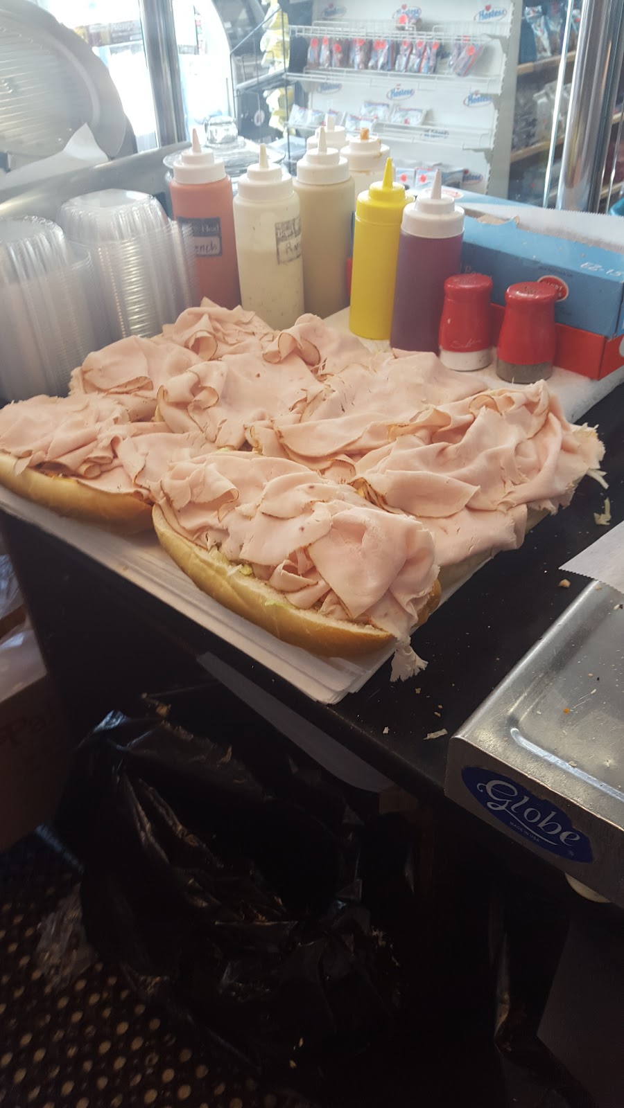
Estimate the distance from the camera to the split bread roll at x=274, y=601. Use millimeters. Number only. 812
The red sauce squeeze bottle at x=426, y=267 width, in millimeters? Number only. 68
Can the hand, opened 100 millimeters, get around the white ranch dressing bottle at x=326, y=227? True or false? True.
